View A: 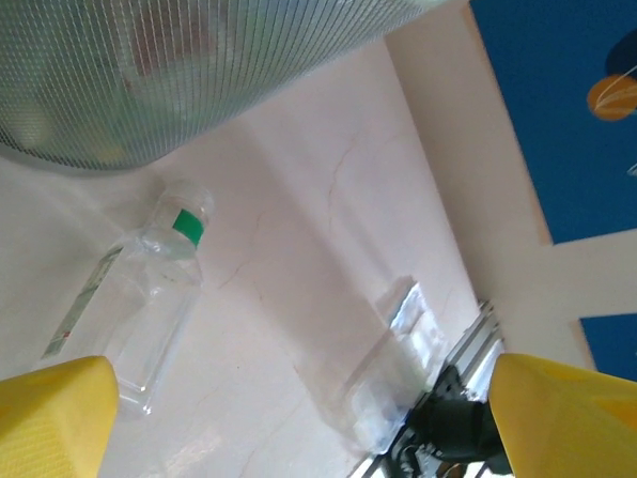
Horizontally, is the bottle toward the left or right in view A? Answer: Left.
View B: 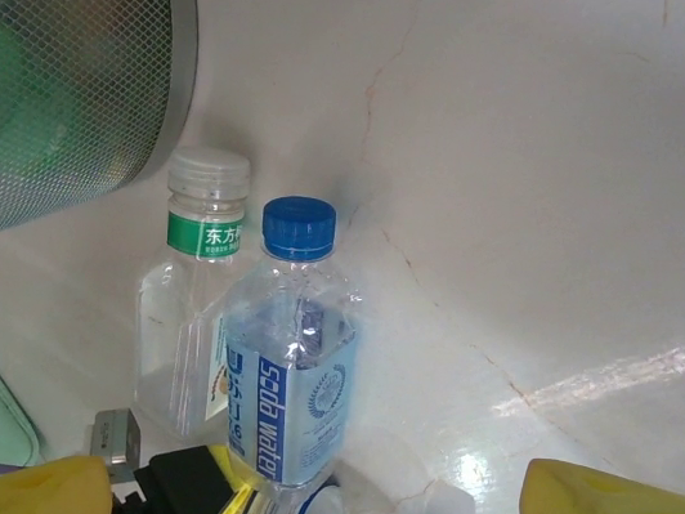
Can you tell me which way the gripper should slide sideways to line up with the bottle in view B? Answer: Left.
